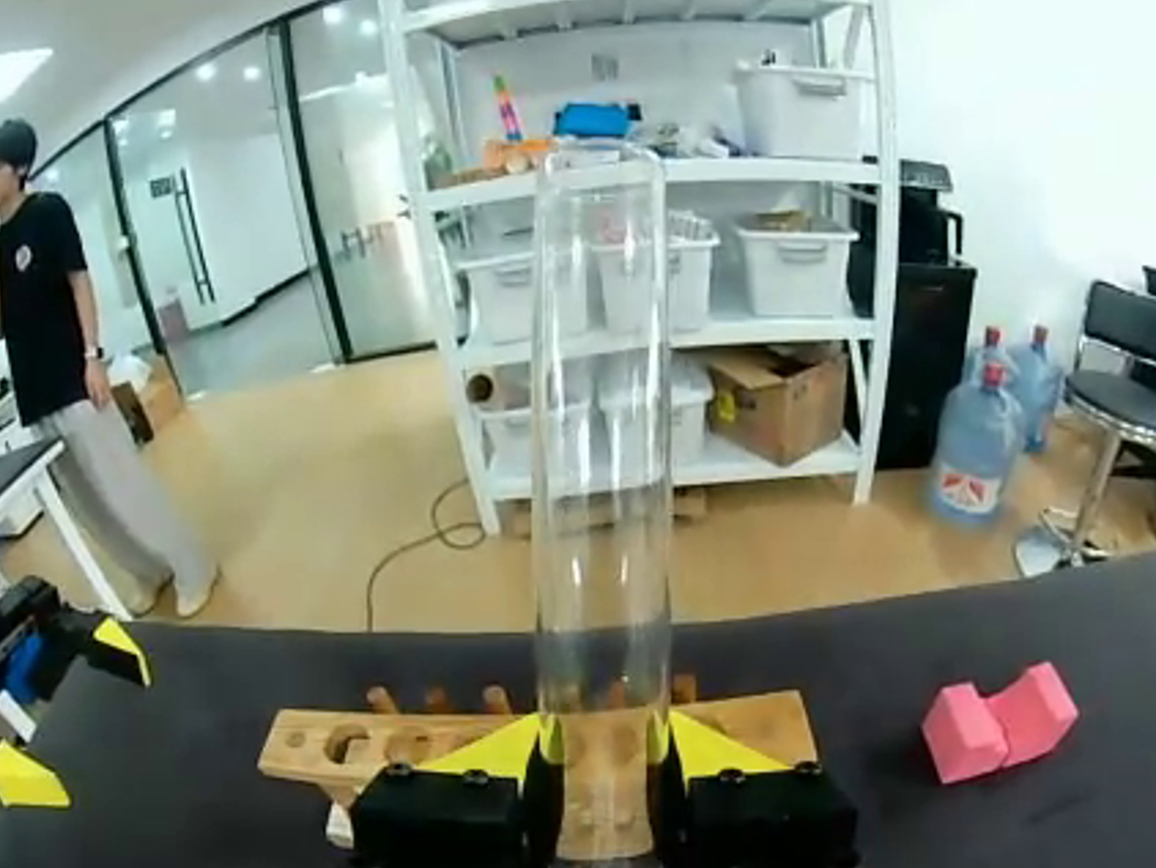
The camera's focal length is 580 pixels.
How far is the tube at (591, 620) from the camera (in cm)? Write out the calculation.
True span ≈ 2.2 cm
Endpoints: (538, 620), (669, 620)
Apparent span = 669 − 538 = 131 px
Depth = focal length × true span / apparent span = 580 × 2.2 / 131 = 9.7 cm
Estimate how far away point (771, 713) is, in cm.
21.8
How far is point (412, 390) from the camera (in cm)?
274.3
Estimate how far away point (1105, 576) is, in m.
0.356
